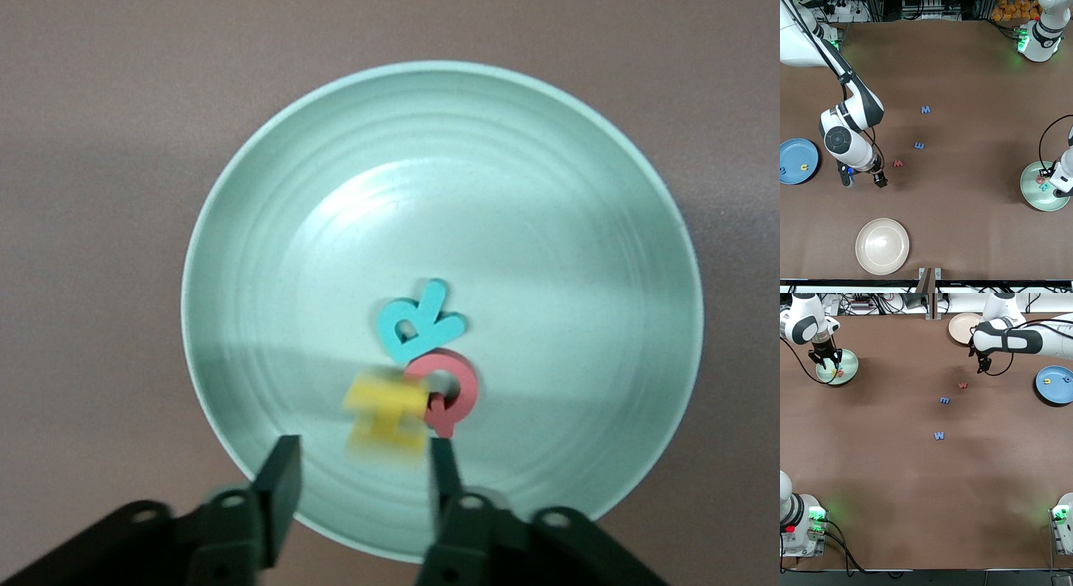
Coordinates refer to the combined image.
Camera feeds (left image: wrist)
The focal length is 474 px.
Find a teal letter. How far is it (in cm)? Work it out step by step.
Position in the image: (417, 324)
Opposite edges: (381, 342), (442, 309)
Apparent size = sqrt((442 - 381)^2 + (342 - 309)^2) = 69 px
Actual size ≈ 2.9 cm
Depth = focal length * actual size / apparent size = 474 * 2.9 / 69 = 19.9 cm
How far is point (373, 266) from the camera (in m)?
0.20
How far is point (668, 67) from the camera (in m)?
0.18
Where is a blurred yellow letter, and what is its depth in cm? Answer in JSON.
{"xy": [388, 411], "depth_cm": 20.3}
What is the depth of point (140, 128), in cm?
20.7
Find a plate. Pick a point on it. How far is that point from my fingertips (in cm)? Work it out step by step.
Where the fingertips would meet: pixel (364, 476), depth ≈ 16.4 cm
Plate: pixel (548, 220), depth ≈ 18.6 cm
Ahead = object depth - fingertip depth = 18.6 - 16.4 = 2.2 cm
Right of the fingertips ≈ 7.2 cm
Down from the fingertips ≈ -9.3 cm
Straight-line distance = sqrt(ahead^2 + right^2 + down^2) = sqrt(2.2^2 + 7.2^2 + (-9.3)^2) = 12.0 cm
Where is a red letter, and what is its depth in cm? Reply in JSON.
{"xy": [445, 391], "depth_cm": 20.5}
